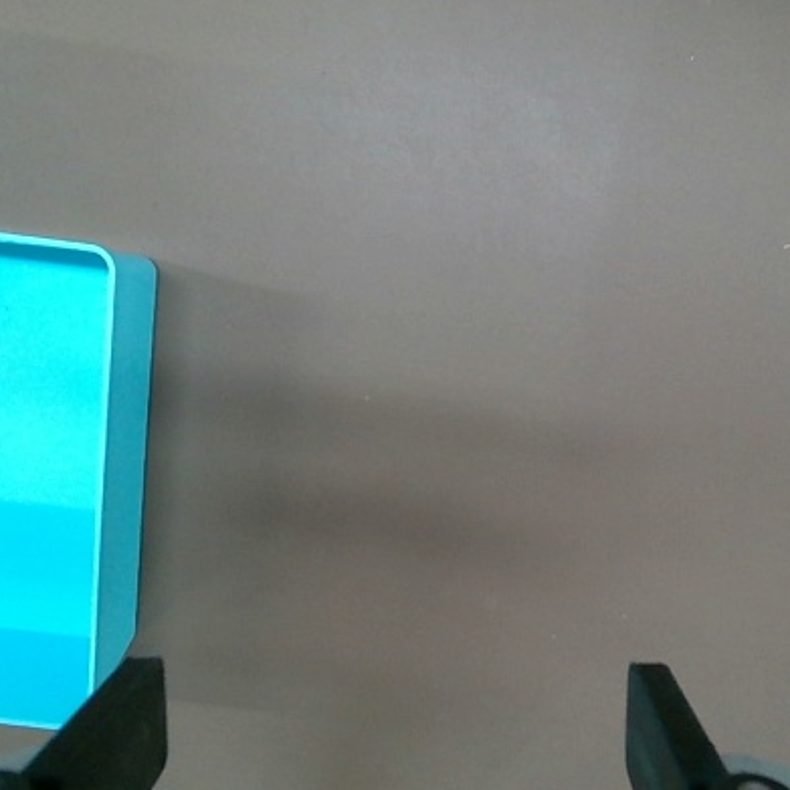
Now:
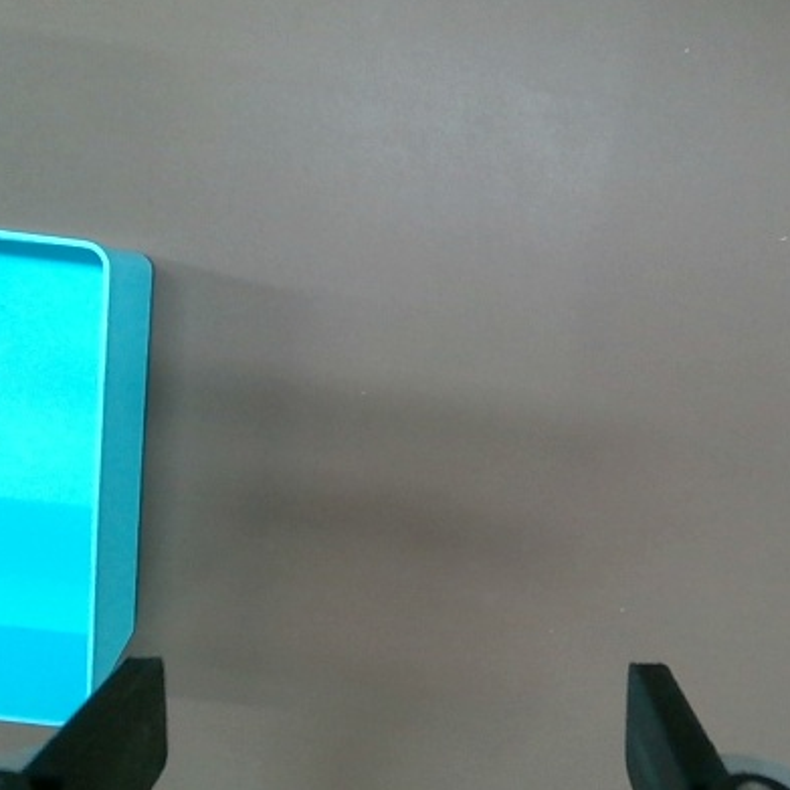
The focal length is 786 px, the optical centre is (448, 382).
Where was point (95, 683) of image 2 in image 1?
[96, 684]
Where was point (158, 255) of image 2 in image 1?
[163, 258]
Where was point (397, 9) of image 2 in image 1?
[403, 14]
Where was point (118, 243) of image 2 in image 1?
[122, 246]
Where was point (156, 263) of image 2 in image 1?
[161, 266]
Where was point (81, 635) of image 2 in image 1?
[83, 637]
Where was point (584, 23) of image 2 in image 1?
[590, 30]
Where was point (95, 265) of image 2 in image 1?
[101, 268]
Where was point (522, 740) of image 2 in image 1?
[523, 746]
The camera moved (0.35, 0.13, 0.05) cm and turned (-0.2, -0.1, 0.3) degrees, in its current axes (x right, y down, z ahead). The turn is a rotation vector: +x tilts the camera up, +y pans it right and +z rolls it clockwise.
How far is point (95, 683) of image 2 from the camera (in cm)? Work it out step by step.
Same point in image 1: (96, 684)
Lens distortion: small
Without the rotation = (96, 684) rotated by (0.2, 0.1, -0.3) degrees = (100, 682)
Disparity in x = 100 − 95 = 5 px, too small to triangulate
Depth by eye ≈ 53.0 cm
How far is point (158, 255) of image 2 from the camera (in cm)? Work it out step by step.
Same point in image 1: (163, 258)
Lens distortion: small
Without the rotation = (163, 258) rotated by (0.2, 0.1, -0.3) degrees = (164, 257)
Disparity in x = 164 − 158 = 6 px, too small to triangulate
Depth by eye ≈ 57.0 cm
